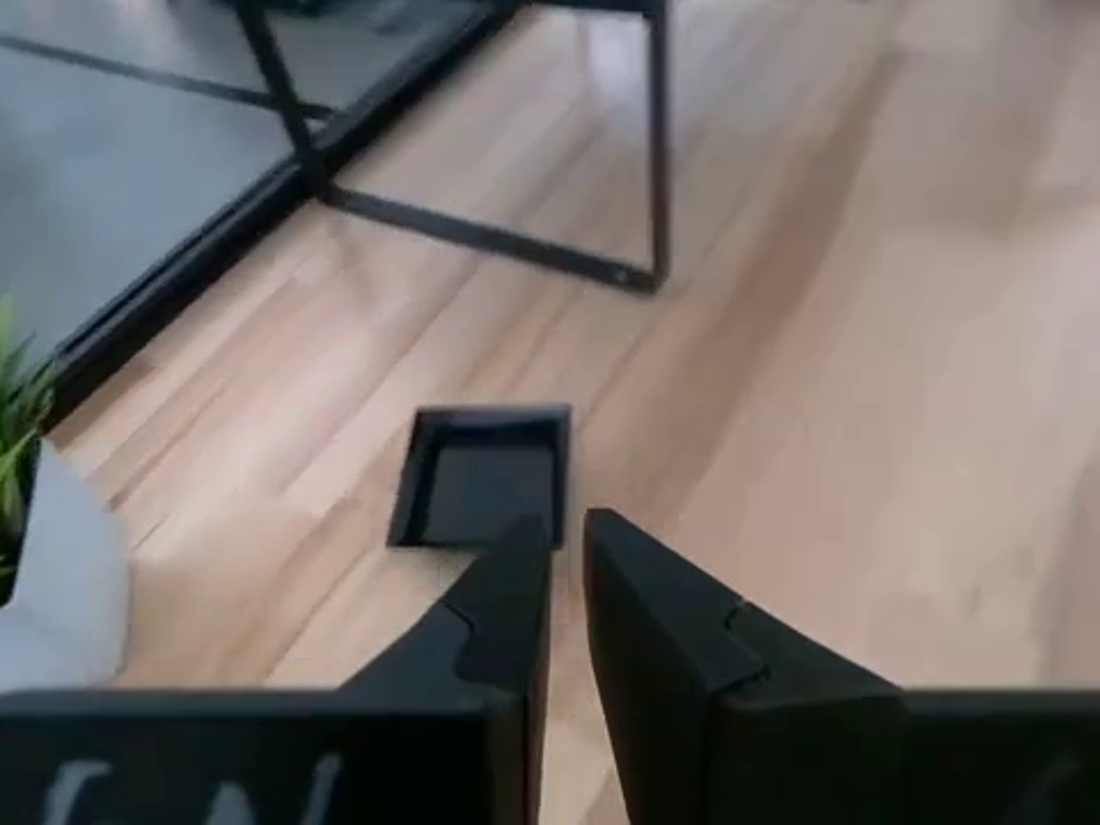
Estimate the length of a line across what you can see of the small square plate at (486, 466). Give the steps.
Real span ≈ 6.2 cm
Edges: (402, 476), (567, 476)
Apparent span = 567 - 402 = 165 px
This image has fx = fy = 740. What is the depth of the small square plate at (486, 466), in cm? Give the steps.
Distance = focal length * real span / apparent span = 740 * 6.2 / 165 = 27.8 cm
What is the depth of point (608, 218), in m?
0.373
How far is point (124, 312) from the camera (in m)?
0.367
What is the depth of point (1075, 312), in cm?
28.8
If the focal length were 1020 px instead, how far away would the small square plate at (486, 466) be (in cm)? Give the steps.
Distance = focal length * real span / apparent span = 1020 * 6.2 / 165 = 38.3 cm
